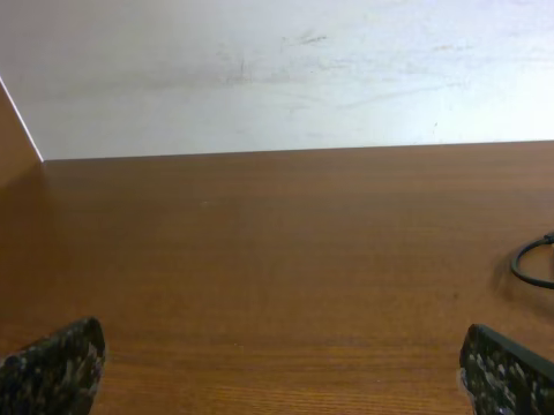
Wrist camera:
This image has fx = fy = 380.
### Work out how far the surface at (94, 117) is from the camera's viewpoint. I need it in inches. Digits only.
26.1

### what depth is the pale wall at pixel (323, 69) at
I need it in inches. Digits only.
22.2

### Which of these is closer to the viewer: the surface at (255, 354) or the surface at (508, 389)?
surface at (508, 389)

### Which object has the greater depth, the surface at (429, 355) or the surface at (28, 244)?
surface at (28, 244)

